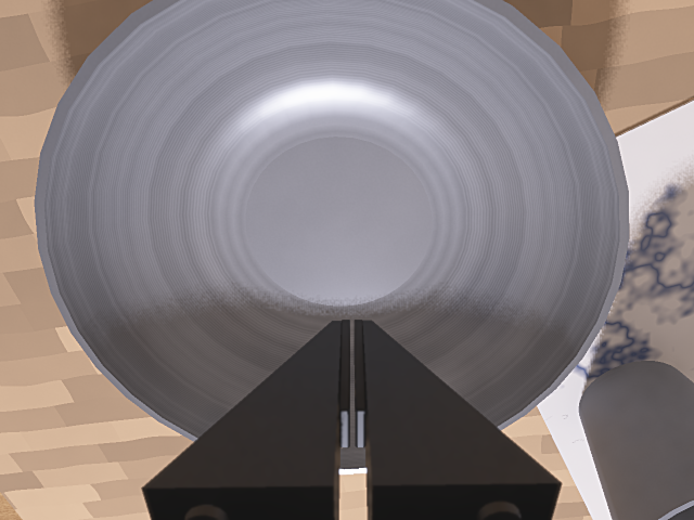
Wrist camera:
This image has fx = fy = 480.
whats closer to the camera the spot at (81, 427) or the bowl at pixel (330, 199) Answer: the bowl at pixel (330, 199)
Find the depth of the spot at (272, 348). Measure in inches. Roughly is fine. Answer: about 9 inches
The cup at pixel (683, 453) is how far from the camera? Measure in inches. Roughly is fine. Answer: about 7 inches
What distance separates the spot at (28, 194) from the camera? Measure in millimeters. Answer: about 205 millimeters
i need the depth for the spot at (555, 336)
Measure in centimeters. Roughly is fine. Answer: about 19 centimeters
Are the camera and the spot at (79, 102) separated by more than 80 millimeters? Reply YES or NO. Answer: YES
